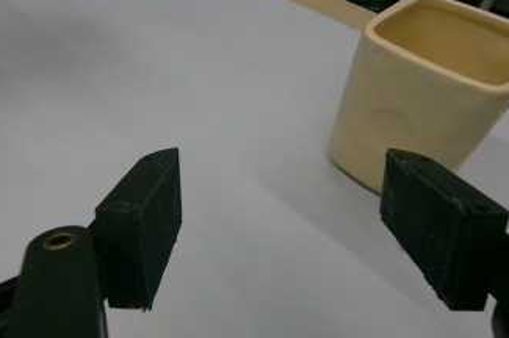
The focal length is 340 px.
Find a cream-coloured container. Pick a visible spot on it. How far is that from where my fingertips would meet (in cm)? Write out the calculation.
Where the fingertips would meet: pixel (278, 169), depth ≈ 11.2 cm
Cream-coloured container: pixel (447, 58), depth ≈ 23.2 cm
Forward = object depth − fingertip depth = 23.2 − 11.2 = 12.0 cm
Right of the fingertips ≈ 12.5 cm
Down from the fingertips ≈ -6.9 cm
Straight-line distance = √(forward² + right² + down²) = √(12.0² + 12.5² + (-6.9)²) = 18.7 cm
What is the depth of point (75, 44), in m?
0.36
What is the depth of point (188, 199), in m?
0.24
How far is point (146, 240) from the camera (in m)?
0.07
